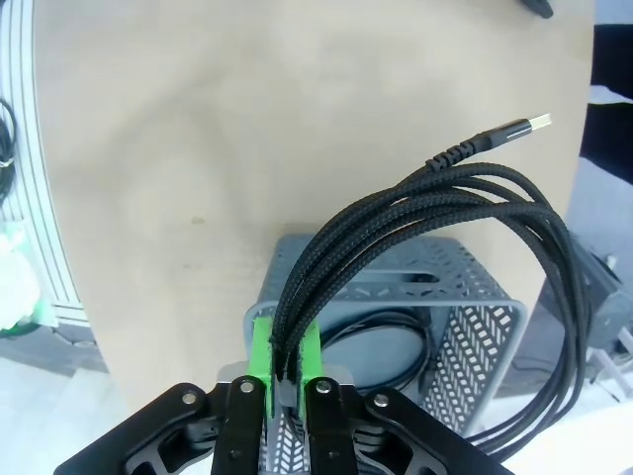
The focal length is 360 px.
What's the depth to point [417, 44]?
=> That's 27.2 cm.
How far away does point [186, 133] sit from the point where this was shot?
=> Roughly 31.8 cm.
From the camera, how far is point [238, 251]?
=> About 38.6 cm from the camera.
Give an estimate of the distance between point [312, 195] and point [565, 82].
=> That's roughly 27.9 cm.
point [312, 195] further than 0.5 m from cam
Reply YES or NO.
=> NO
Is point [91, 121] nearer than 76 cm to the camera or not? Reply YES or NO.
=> YES
